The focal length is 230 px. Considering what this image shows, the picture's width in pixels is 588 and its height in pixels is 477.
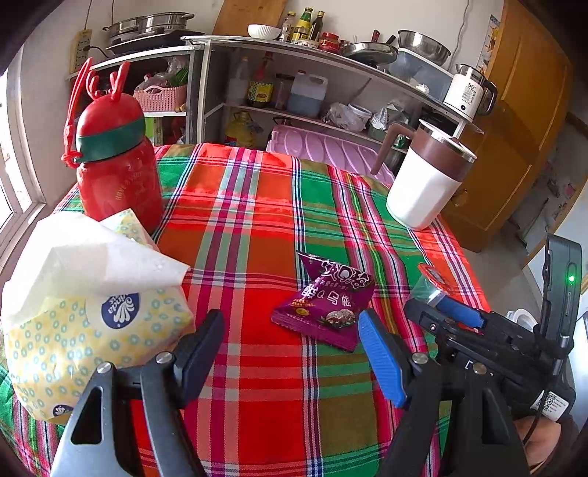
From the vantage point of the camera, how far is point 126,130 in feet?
0.372

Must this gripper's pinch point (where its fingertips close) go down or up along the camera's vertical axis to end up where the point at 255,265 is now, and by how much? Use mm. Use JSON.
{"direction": "up", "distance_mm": 24}

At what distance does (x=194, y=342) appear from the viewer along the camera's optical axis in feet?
0.266

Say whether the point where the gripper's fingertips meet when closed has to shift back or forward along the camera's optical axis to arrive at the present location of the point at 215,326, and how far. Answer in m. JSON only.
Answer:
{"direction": "back", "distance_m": 0.034}

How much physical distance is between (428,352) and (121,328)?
8.76 inches

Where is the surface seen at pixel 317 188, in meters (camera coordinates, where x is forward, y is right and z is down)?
(0.276, 0.033, -0.081)

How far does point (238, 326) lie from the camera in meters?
0.147

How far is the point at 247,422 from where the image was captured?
0.106m

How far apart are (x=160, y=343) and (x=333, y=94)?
4.019 ft

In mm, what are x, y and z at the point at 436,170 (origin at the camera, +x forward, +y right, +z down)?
(209, 168, -95)

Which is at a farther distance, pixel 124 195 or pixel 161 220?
pixel 161 220

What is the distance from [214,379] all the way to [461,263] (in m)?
0.332

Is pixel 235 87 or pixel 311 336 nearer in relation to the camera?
pixel 311 336

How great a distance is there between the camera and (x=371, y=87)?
89.1 cm

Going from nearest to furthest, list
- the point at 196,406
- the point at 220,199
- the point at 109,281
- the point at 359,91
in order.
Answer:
the point at 109,281, the point at 196,406, the point at 220,199, the point at 359,91

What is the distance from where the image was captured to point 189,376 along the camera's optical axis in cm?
6.5

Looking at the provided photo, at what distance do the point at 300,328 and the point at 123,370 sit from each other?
4.40 inches

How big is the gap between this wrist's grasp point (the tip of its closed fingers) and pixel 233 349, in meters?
0.047

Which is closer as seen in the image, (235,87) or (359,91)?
(235,87)

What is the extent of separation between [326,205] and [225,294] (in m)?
0.160

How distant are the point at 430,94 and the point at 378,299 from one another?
1048mm

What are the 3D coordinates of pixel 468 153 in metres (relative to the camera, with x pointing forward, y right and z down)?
(0.186, 0.209, -0.117)

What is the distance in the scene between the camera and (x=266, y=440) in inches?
3.97

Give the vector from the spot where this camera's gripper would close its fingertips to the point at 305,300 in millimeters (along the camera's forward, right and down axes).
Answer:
(11, 10, -4)

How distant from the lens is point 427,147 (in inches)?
8.10

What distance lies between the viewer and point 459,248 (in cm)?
28.7

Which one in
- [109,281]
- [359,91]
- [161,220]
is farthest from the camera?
[359,91]
